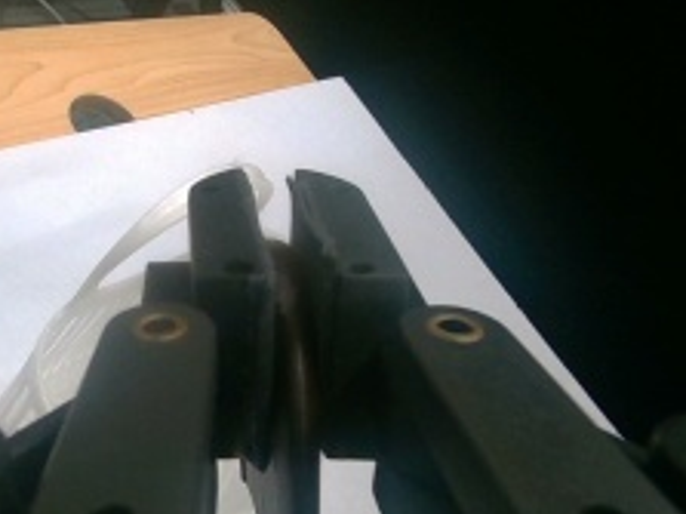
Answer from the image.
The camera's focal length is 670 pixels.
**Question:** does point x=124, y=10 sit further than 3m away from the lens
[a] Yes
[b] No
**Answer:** b

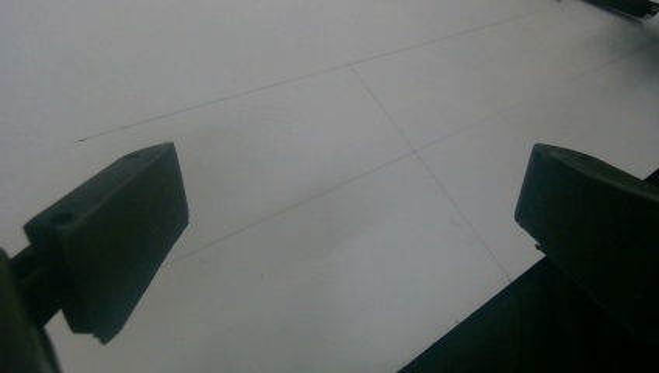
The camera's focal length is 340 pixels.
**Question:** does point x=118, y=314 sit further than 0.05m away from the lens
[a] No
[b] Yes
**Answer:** b

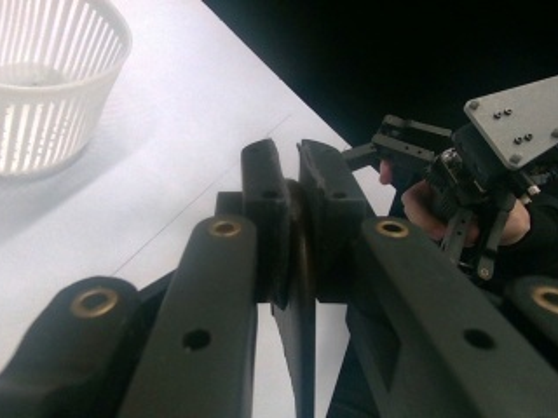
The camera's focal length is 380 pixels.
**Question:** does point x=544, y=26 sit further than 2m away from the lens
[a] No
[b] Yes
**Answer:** a

